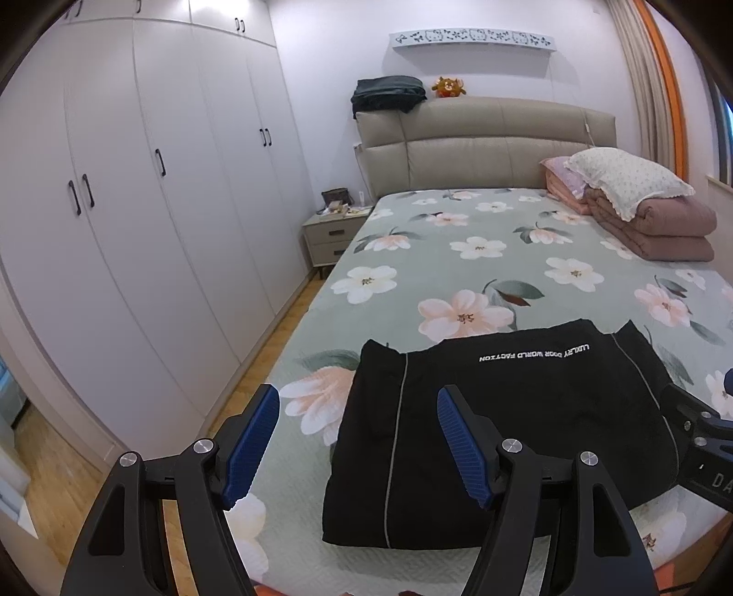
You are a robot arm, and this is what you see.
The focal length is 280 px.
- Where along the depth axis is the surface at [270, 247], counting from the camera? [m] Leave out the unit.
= 1.6
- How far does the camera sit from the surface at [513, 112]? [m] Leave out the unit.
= 1.2
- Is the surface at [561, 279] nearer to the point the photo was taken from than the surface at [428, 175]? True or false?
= True
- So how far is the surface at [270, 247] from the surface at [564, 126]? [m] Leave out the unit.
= 2.1
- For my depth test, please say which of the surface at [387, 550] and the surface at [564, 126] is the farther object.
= surface at [564, 126]
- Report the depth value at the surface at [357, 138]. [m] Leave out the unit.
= 1.8
